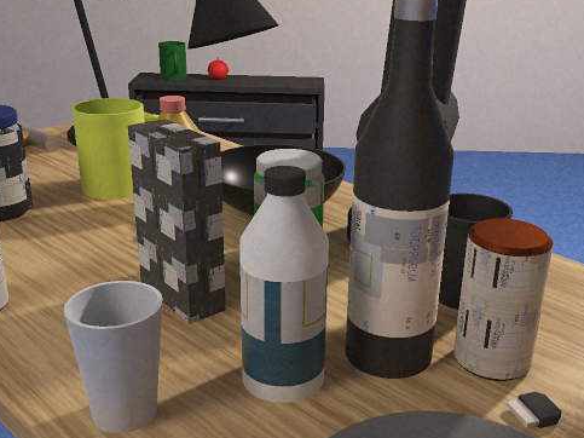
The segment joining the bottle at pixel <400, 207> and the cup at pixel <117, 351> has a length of two hundred twenty-four millimetres.
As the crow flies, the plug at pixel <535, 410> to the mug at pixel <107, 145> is six hundred thirteen millimetres.
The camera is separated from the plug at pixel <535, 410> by five hundred twenty-six millimetres.
